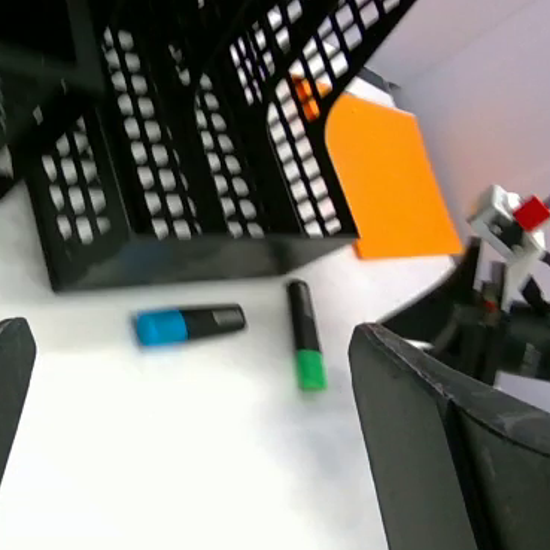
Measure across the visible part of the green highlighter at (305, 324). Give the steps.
Real size ≈ 10.2 cm
Edge pixels: (300, 280), (313, 391)
Size in pixels = √((313 − 300)² + (391 − 280)²) = 112 px
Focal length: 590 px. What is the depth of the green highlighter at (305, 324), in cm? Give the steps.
Distance from the camera = focal length × real size / size in pixels = 590 × 10.2 / 112 = 53.7 cm
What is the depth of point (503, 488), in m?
0.07
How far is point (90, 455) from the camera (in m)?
0.35
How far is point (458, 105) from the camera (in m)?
0.92
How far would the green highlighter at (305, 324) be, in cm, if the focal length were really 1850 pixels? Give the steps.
Distance from the camera = focal length × real size / size in pixels = 1850 × 10.2 / 112 = 168.5 cm
